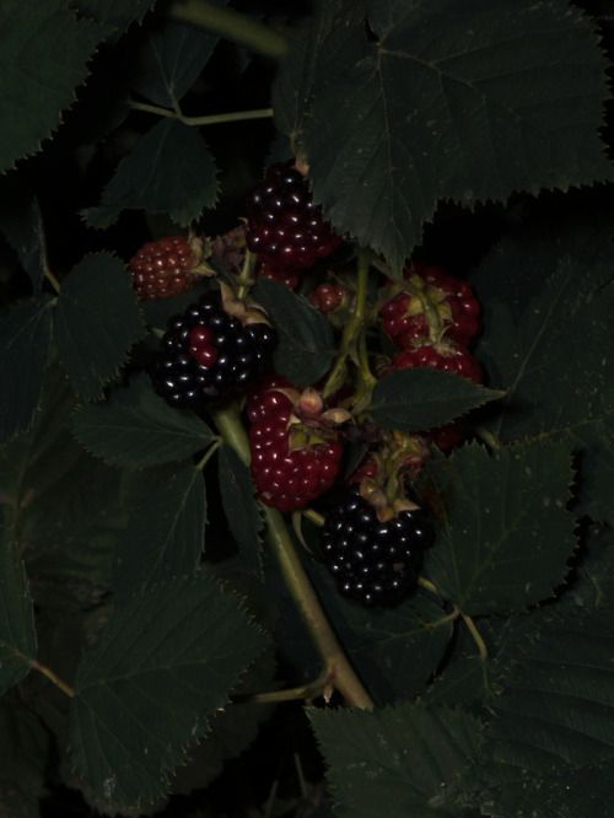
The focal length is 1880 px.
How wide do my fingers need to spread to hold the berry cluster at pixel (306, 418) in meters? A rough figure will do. 0.06 metres
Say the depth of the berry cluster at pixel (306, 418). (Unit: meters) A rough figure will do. 0.32 metres
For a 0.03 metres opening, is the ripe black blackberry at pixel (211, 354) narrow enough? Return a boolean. True
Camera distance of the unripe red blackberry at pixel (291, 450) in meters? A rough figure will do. 0.32 metres
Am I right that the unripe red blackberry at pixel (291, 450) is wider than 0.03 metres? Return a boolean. False
